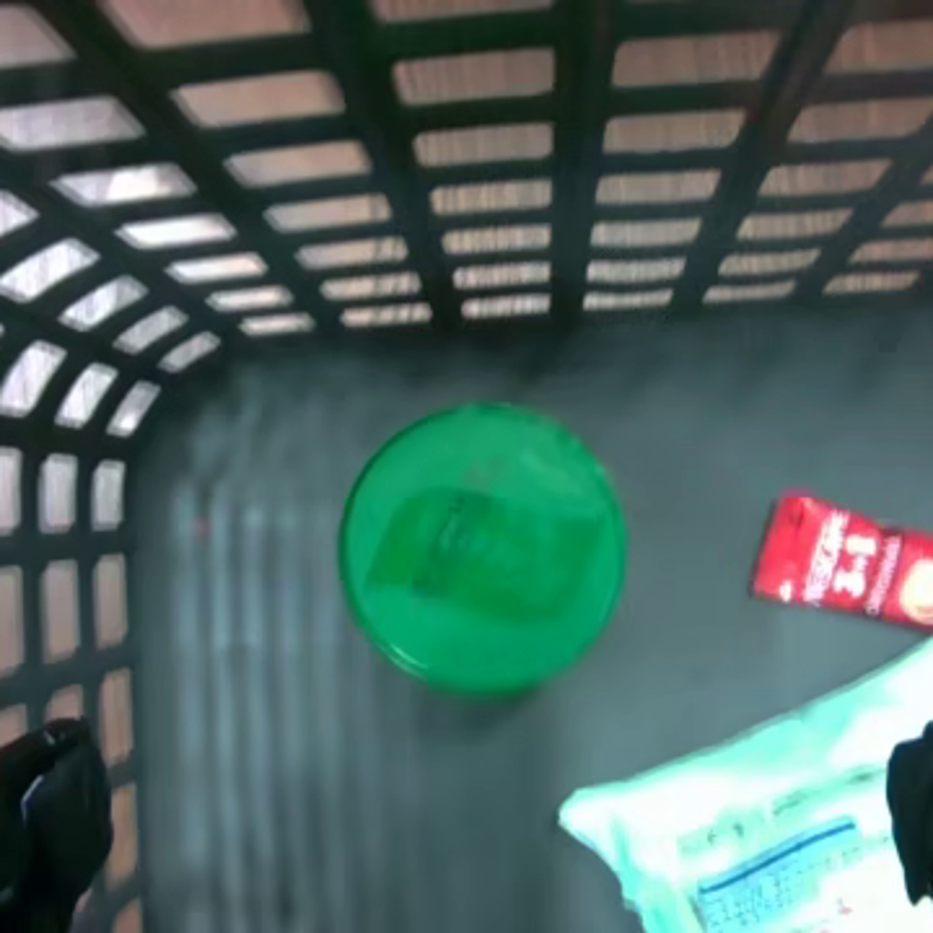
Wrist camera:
<question>In the camera image, does the crinkled green glove packet at pixel (737, 838) fail to be on the gripper's right?</question>
<answer>no</answer>
<question>If the right half of the photo were blacked out, could you still see the red packet at pixel (853, 566)?</question>
<answer>no</answer>
<question>Should a hand pushing the crinkled green glove packet at pixel (737, 838) toward the gripper rest on its left side, camera's view?</question>
<answer>no</answer>
